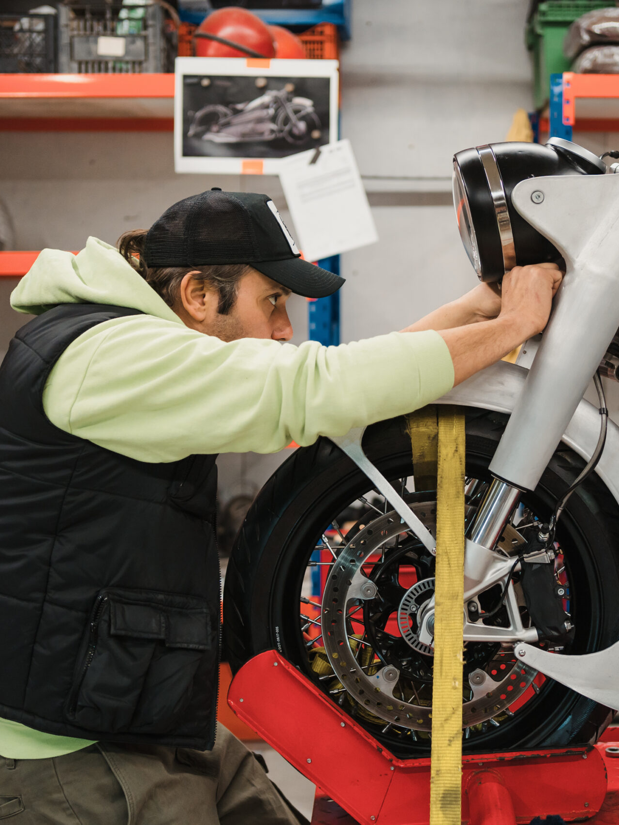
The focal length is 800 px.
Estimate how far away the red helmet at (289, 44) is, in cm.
247.1
